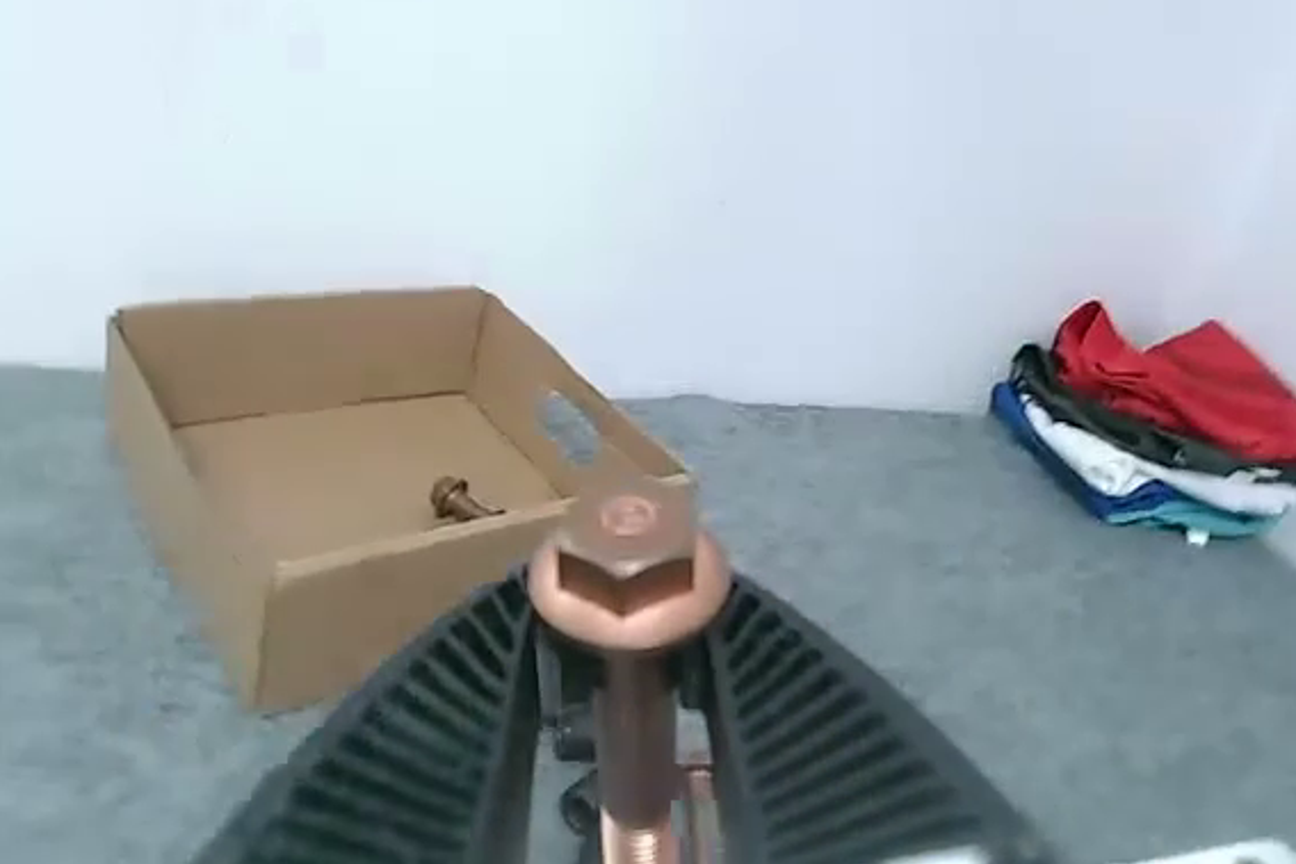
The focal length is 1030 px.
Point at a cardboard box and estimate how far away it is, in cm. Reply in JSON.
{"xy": [338, 605], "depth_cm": 35.1}
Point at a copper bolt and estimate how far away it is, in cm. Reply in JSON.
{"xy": [628, 719], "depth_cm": 12.0}
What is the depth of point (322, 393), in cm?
52.5
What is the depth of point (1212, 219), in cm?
79.8
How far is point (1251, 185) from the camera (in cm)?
77.5
